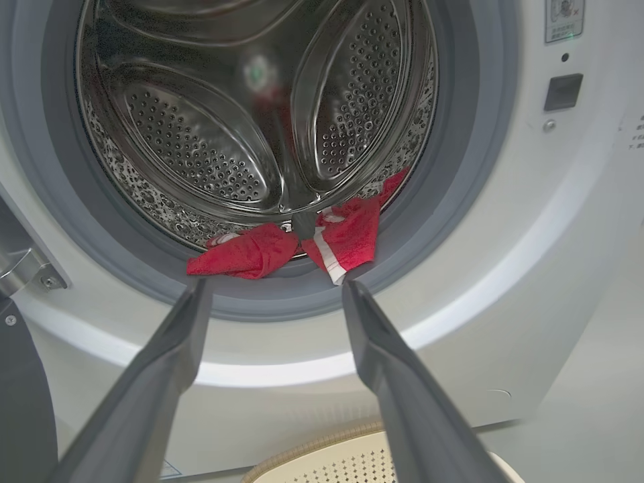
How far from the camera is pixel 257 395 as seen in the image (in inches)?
11.51

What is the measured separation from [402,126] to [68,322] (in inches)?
20.04

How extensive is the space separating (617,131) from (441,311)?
0.162 metres

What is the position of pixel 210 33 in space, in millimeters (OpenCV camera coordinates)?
(-146, -273, 421)

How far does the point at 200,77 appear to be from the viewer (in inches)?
18.00

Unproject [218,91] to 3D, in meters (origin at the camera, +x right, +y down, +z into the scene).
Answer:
(-0.152, -0.221, 0.474)

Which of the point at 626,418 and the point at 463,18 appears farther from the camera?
the point at 626,418

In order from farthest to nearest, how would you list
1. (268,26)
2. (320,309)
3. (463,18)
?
(268,26)
(320,309)
(463,18)

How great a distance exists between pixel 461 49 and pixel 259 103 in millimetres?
352

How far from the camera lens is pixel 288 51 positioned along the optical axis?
453mm

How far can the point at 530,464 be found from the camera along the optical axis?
43.8 centimetres

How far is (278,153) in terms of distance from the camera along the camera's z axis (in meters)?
0.548

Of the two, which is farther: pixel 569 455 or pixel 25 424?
pixel 569 455

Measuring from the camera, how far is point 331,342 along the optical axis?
0.931 ft

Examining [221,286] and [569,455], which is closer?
[221,286]

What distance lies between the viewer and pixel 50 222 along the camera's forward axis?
0.211 meters

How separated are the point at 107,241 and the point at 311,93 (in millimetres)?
383

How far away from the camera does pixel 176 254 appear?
11.36 inches

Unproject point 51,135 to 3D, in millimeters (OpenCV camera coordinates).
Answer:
(-169, -67, 186)

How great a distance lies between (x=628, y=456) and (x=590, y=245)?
16.96 inches

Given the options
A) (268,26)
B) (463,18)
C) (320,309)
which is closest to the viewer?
(463,18)

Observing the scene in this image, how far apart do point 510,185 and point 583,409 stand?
1.622 feet

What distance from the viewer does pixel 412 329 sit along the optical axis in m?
0.292
